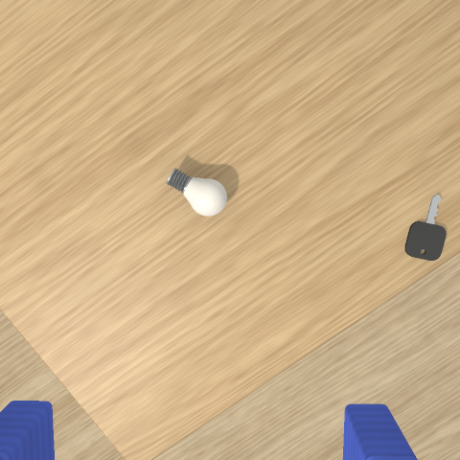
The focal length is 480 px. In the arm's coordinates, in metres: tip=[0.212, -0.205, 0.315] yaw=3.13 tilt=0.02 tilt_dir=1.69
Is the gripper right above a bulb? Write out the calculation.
Bulb: at (199, 193)
Where the gripper would land: (234, 240)
Error right in the picture ≈ -0.023 m
Error up in the picture ≈ 0.038 m
Picture right, in the arm's axes = (cos(yaw), sin(yaw)) = (cos(3.13), sin(3.13)) = (-1.000, 0.012)
Picture up, in the arm's axes = (-sin(yaw), cos(yaw)) = (-0.012, -1.000)
Move = error right × picture right + error up × picture up = -0.023 × (-1.000, 0.012) + 0.038 × (-0.012, -1.000) = (0.023, -0.038) m
Goal = tip + move = (0.212, -0.205) + (0.023, -0.038) = (0.235, -0.243) m
Distance to move = √(0.023² + (-0.038)²) = 0.044 m
Lined up (within 0.02 m)? 0.044 ≥ 0.02, so no
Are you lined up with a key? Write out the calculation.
Key: at (426, 236)
Where the gripper would land: (234, 240)
Error right in the picture ≈ 0.144 m
Error up in the picture ≈ 0.006 m
Picture right, in the arm's axes = (cos(yaw), sin(yaw)) = (cos(3.13), sin(3.13)) = (-1.000, 0.012)
Picture up, in the arm's axes = (-sin(yaw), cos(yaw)) = (-0.012, -1.000)
Move = error right × picture right + error up × picture up = 0.144 × (-1.000, 0.012) + 0.006 × (-0.012, -1.000) = (-0.144, -0.004) m
Goal = tip + move = (0.212, -0.205) + (-0.144, -0.004) = (0.068, -0.209) m
Distance to move = √((-0.144)² + (-0.004)²) = 0.144 m
Lined up (within 0.02 m)? 0.144 ≥ 0.02, so no
